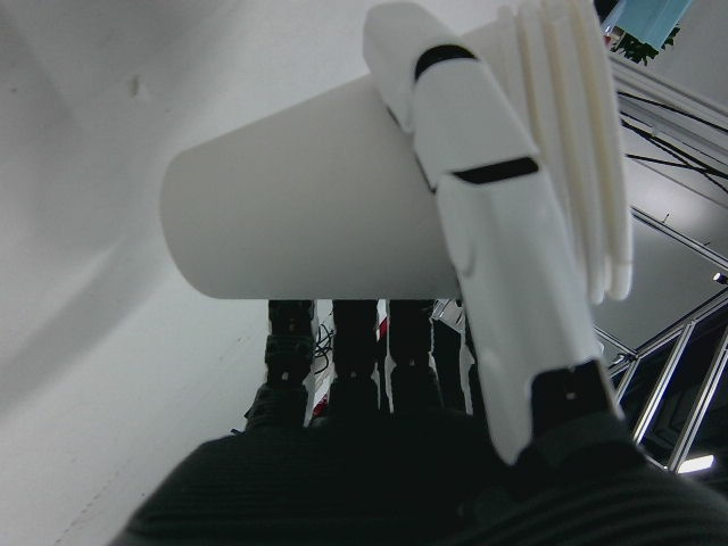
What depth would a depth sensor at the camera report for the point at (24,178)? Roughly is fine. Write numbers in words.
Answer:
sixteen centimetres
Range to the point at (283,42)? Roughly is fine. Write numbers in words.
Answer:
twenty-four centimetres
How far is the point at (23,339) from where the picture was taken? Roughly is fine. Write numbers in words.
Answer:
twenty centimetres
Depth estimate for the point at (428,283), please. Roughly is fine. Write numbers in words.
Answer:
thirteen centimetres
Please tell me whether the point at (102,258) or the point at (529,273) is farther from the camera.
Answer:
the point at (102,258)
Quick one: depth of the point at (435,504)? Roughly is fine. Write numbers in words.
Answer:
eight centimetres
